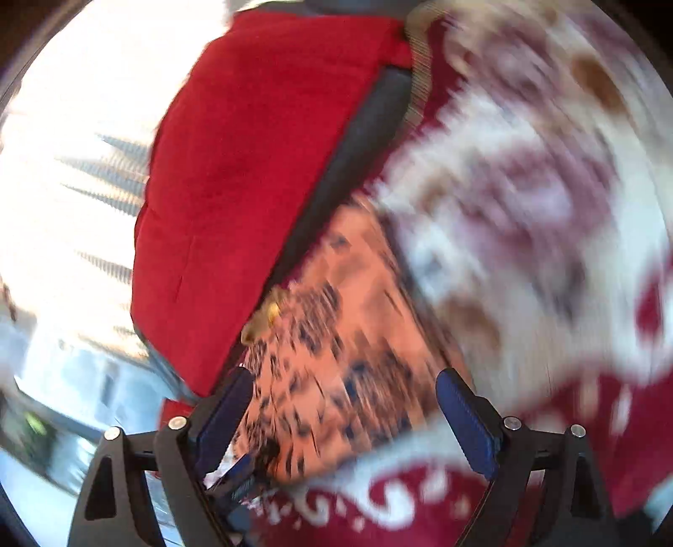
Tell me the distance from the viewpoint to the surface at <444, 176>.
21 cm

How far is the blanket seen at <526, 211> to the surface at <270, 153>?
46 cm

